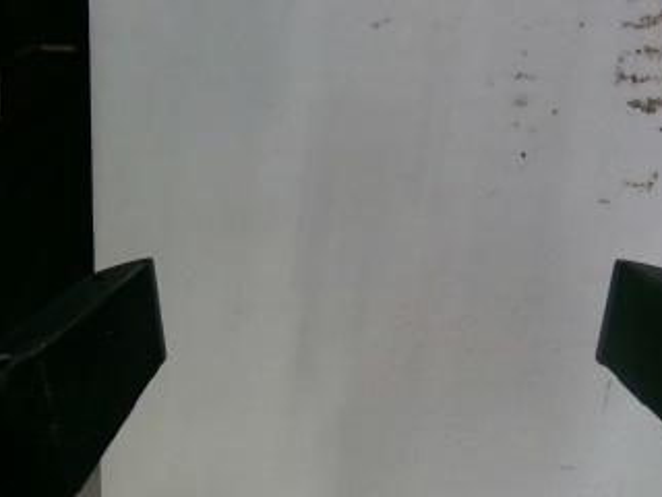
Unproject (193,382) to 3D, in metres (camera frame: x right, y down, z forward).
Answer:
(-0.063, 0.062, 0.208)

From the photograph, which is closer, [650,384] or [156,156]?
[650,384]

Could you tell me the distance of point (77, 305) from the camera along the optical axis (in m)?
0.073

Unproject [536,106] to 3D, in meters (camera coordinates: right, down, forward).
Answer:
(0.087, -0.060, 0.188)

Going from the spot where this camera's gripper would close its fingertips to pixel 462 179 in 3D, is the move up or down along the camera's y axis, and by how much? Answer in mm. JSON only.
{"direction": "up", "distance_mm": 36}

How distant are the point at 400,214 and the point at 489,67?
7.1 cm

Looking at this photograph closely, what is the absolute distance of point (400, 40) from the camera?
0.186 metres

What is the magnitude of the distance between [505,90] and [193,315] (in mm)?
168

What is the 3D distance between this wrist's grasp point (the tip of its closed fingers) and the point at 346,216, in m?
0.087

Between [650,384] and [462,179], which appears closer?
[650,384]

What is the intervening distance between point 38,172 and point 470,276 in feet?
0.860

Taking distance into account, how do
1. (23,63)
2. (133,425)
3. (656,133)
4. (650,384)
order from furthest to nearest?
1. (23,63)
2. (133,425)
3. (656,133)
4. (650,384)

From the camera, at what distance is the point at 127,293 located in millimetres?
81

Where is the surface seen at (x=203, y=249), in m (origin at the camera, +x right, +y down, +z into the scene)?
(-0.056, 0.000, 0.200)

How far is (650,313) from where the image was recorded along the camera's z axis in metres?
0.080

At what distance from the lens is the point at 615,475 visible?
0.210 metres

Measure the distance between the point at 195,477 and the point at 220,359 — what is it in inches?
2.38

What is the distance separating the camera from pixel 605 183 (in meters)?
0.192

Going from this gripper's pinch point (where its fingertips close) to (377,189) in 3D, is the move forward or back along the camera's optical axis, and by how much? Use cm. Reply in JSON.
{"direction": "forward", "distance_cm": 8.2}

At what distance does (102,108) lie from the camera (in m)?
0.193

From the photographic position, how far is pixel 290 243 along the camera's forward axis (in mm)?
198

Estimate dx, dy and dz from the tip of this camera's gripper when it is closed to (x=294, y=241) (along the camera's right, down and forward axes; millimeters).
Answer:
(-26, -10, 86)

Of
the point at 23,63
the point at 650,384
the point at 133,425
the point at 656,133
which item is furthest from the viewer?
the point at 23,63

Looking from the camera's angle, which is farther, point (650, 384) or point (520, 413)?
point (520, 413)

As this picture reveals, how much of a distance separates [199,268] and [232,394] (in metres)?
0.061

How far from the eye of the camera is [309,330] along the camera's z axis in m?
0.203

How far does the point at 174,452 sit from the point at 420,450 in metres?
0.116
